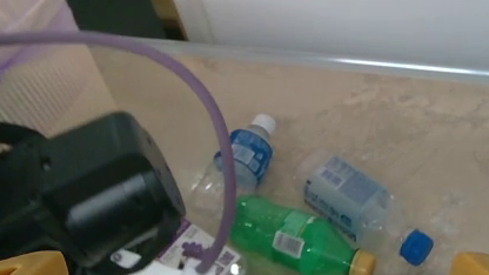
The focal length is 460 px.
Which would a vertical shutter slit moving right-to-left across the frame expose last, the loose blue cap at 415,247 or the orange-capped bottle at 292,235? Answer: The orange-capped bottle.
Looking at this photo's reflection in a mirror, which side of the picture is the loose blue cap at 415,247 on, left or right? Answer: Left.
